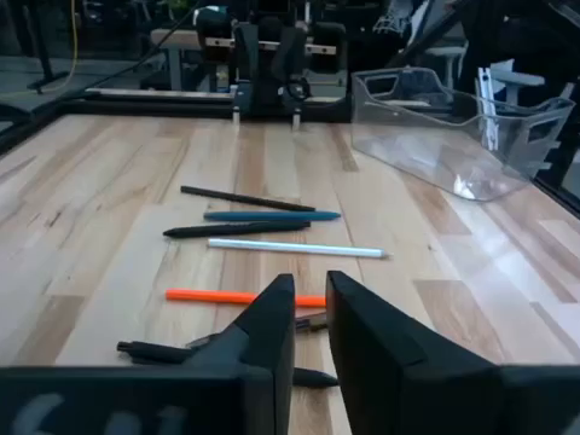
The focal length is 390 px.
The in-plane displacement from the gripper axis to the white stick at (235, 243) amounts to 46 millimetres left and 91 millimetres down.
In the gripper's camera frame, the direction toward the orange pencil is down.
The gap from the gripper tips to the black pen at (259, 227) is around 287 millimetres.
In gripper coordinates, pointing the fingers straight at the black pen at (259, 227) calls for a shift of 24 millimetres left and 86 millimetres down.
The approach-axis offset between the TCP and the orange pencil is 173 millimetres.
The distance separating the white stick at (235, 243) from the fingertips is 265 millimetres.
